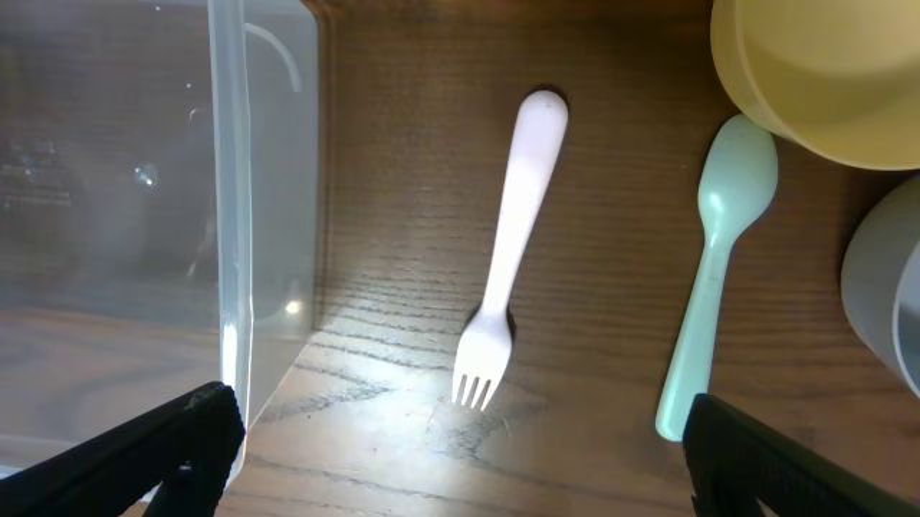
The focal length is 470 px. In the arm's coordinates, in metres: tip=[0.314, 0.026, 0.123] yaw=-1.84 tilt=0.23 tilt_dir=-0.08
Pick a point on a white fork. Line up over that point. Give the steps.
White fork: pixel (506, 246)
Where the gripper would land: (469, 272)
Error right in the picture ≈ 0.017 m
Error up in the picture ≈ 0.014 m
Picture right, in the arm's axes = (cos(yaw), sin(yaw)) = (cos(-1.84), sin(-1.84)) = (-0.266, -0.964)
Picture up, in the arm's axes = (-sin(yaw), cos(yaw)) = (0.964, -0.266)
Move = error right × picture right + error up × picture up = 0.017 × (-0.266, -0.964) + 0.014 × (0.964, -0.266) = (0.009, -0.020) m
Goal = tip + move = (0.314, 0.026) + (0.009, -0.020) = (0.323, 0.006) m
Length of the move = √(0.009² + (-0.020)²) = 0.022 m
Lined up before moving (within 0.02 m)? 0.022 ≥ 0.02, so no
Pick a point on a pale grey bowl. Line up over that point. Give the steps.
Pale grey bowl: pixel (889, 287)
Where the gripper would land: (469, 272)
Error right in the picture ≈ 0.160 m
Error up in the picture ≈ 0.007 m, ignoring height (the point only appears below the landing spot because of the viewpoint)
Picture right, in the arm's axes = (cos(yaw), sin(yaw)) = (cos(-1.84), sin(-1.84)) = (-0.266, -0.964)
Picture up, in the arm's axes = (-sin(yaw), cos(yaw)) = (0.964, -0.266)
Move = error right × picture right + error up × picture up = 0.160 × (-0.266, -0.964) + 0.007 × (0.964, -0.266) = (-0.036, -0.156) m
Goal = tip + move = (0.314, 0.026) + (-0.036, -0.156) = (0.278, -0.130) m
Length of the move = √((-0.036)² + (-0.156)²) = 0.160 m
Lined up before moving (within 0.02 m)? 0.160 ≥ 0.02, so no
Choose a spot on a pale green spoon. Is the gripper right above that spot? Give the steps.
Pale green spoon: pixel (715, 273)
Where the gripper would land: (469, 272)
Error right in the picture ≈ 0.113 m
Error up in the picture ≈ 0.002 m
Picture right, in the arm's axes = (cos(yaw), sin(yaw)) = (cos(-1.84), sin(-1.84)) = (-0.266, -0.964)
Picture up, in the arm's axes = (-sin(yaw), cos(yaw)) = (0.964, -0.266)
Move = error right × picture right + error up × picture up = 0.113 × (-0.266, -0.964) + 0.002 × (0.964, -0.266) = (-0.028, -0.109) m
Goal = tip + move = (0.314, 0.026) + (-0.028, -0.109) = (0.286, -0.083) m
Length of the move = √((-0.028)² + (-0.109)²) = 0.113 m
Lined up (within 0.02 m)? 0.113 ≥ 0.02, so no
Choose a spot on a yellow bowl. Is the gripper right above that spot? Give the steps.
Yellow bowl: pixel (820, 72)
Where the gripper would land: (469, 272)
Error right in the picture ≈ 0.148 m
Error up in the picture ≈ 0.091 m
Picture right, in the arm's axes = (cos(yaw), sin(yaw)) = (cos(-1.84), sin(-1.84)) = (-0.266, -0.964)
Picture up, in the arm's axes = (-sin(yaw), cos(yaw)) = (0.964, -0.266)
Move = error right × picture right + error up × picture up = 0.148 × (-0.266, -0.964) + 0.091 × (0.964, -0.266) = (0.048, -0.167) m
Goal = tip + move = (0.314, 0.026) + (0.048, -0.167) = (0.362, -0.141) m
Length of the move = √(0.048² + (-0.167)²) = 0.174 m
Lined up (within 0.02 m)? 0.174 ≥ 0.02, so no
